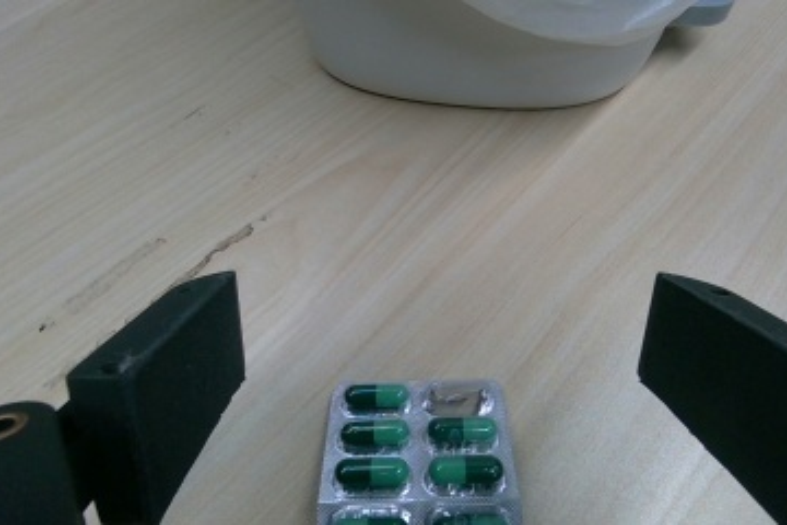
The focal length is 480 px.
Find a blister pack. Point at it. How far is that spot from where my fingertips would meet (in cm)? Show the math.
Where the fingertips would meet: pixel (440, 294), depth ≈ 11.4 cm
Blister pack: pixel (418, 453), depth ≈ 14.5 cm
Forward = object depth − fingertip depth = 14.5 − 11.4 = 3.1 cm
Right of the fingertips ≈ -0.4 cm
Down from the fingertips ≈ 5.1 cm
Distance = √(forward² + right² + down²) = √(3.1² + (-0.4)² + 5.1²) = 6.0 cm
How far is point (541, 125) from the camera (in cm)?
22.4
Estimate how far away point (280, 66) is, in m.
0.26
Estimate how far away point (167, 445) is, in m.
0.07
